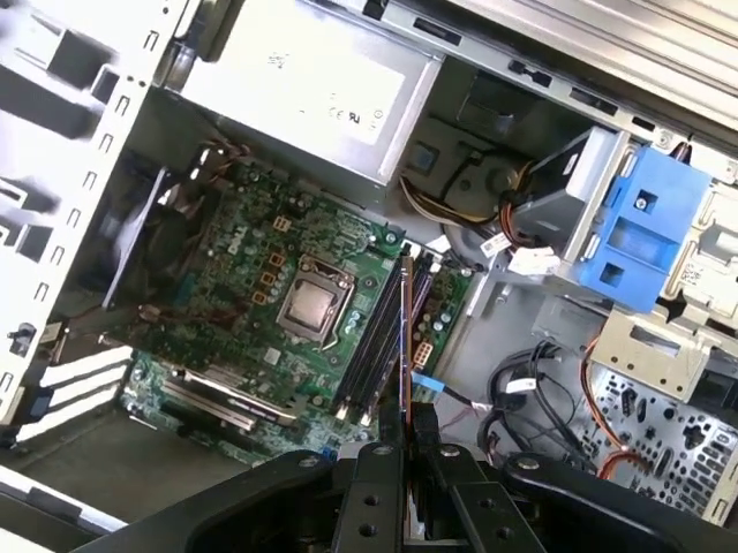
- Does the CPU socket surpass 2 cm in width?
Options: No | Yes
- Yes
